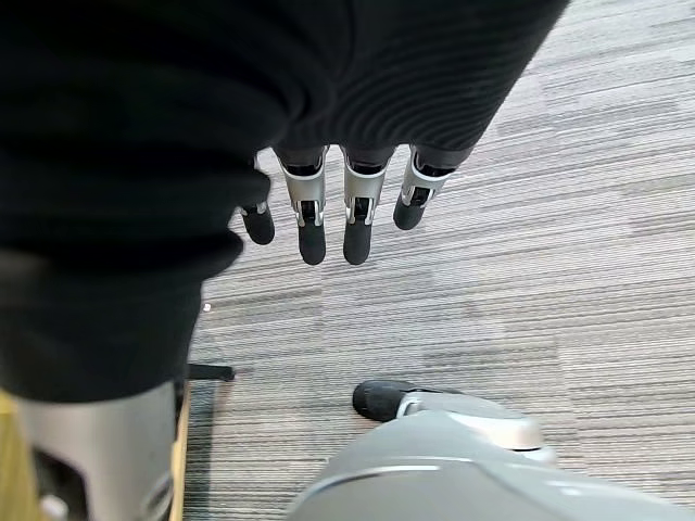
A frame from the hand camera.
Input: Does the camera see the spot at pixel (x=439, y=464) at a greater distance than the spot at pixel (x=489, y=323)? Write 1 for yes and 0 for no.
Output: 0
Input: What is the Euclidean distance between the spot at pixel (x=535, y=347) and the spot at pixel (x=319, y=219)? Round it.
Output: Roughly 0.47 metres
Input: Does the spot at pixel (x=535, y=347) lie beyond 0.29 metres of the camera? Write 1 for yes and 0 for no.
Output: 1
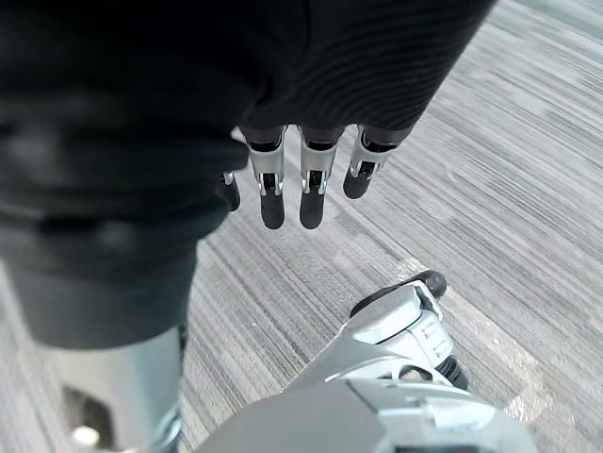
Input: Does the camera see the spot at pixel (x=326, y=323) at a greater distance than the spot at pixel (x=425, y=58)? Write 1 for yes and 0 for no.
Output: 1
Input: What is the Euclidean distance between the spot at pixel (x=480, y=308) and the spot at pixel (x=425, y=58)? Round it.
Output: Roughly 0.53 metres
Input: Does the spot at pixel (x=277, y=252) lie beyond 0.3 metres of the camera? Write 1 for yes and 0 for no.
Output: 1
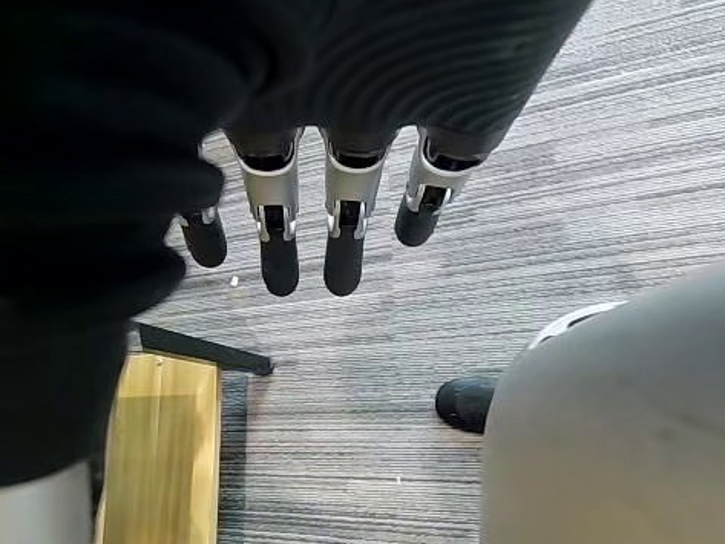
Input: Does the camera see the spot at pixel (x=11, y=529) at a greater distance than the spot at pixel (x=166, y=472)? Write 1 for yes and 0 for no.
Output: 0
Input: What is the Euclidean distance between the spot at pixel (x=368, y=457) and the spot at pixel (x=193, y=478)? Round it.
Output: Roughly 0.21 metres
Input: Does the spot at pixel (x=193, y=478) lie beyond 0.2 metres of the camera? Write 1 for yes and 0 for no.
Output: 1
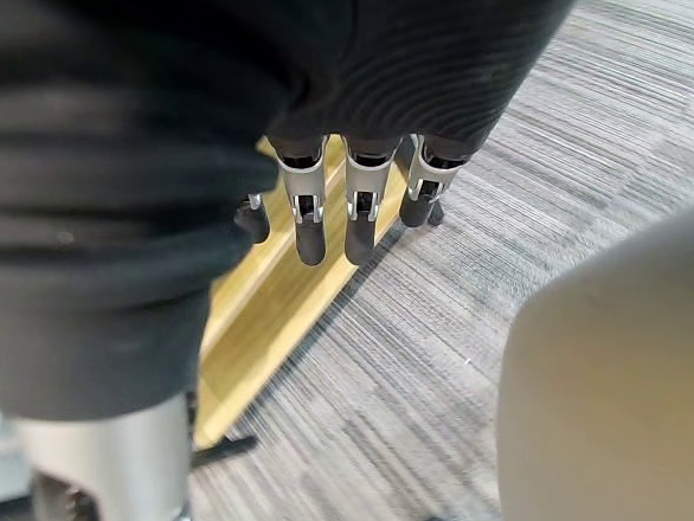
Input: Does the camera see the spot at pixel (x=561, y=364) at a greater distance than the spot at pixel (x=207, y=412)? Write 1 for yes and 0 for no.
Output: 0
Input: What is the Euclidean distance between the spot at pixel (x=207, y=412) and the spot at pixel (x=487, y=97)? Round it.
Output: Roughly 0.61 metres
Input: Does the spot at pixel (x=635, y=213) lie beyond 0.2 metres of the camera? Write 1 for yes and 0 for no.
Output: 1
